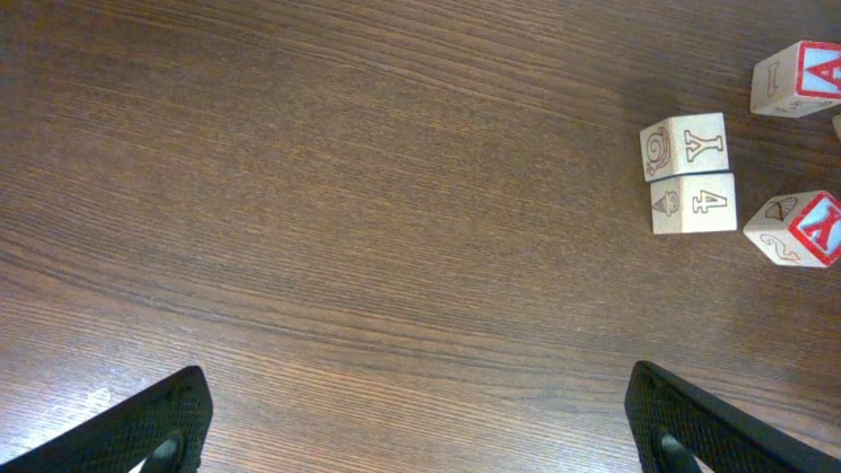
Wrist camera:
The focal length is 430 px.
[request] Does the red-bordered block seen at 819,63 lie closer than 18 cm to the tips of the claw? Answer in JSON.
[reply] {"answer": false}
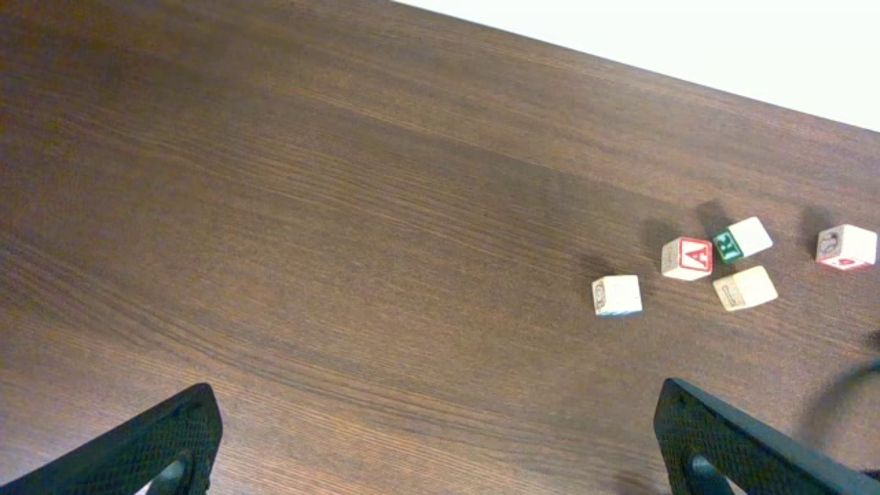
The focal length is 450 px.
[request] Does the block seen at 744,289 lie closer than 20 cm to the tips of the claw? Answer in JSON.
[reply] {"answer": false}
